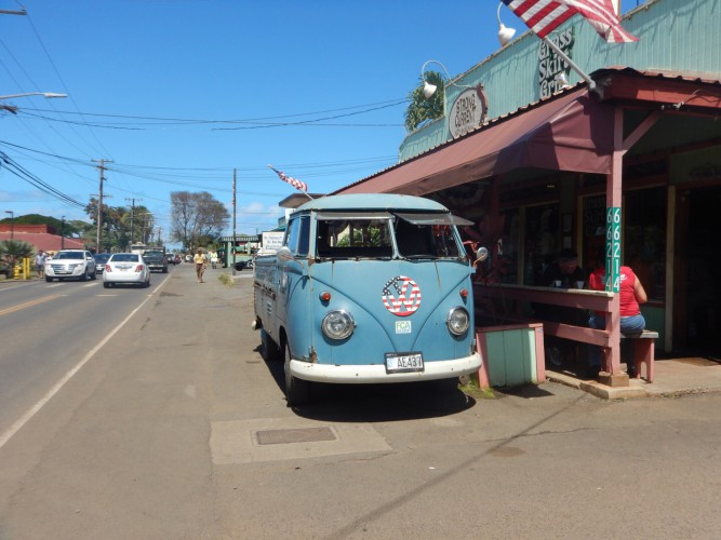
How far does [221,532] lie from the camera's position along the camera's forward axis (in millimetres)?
3707

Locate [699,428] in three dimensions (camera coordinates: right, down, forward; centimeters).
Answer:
(326, 152, 572)

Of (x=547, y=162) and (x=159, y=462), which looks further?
(x=547, y=162)

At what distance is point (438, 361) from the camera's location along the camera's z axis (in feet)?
19.6

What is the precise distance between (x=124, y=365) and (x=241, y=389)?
2.66m

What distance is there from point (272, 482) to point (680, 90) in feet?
20.2

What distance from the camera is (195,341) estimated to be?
1183 cm

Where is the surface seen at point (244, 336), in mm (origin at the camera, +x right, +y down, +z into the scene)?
(-2431, 1398, 12539)

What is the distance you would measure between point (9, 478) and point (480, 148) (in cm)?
659

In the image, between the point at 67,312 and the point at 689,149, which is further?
the point at 67,312

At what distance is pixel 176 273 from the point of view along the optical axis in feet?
151

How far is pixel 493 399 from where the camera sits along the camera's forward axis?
6.94 meters

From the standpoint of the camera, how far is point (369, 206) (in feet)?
21.5

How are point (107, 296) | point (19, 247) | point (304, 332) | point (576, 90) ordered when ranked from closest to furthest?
point (304, 332), point (576, 90), point (107, 296), point (19, 247)

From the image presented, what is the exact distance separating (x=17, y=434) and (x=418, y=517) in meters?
4.11

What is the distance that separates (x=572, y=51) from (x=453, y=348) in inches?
321

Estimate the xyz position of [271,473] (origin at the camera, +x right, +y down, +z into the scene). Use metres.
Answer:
(-0.70, 1.61, 4.71)

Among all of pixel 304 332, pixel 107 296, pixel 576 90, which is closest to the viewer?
pixel 304 332

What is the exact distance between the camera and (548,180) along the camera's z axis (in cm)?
1169

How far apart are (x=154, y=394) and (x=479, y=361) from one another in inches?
158

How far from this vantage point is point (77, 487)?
4.43 meters

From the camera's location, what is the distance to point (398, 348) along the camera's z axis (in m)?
5.86
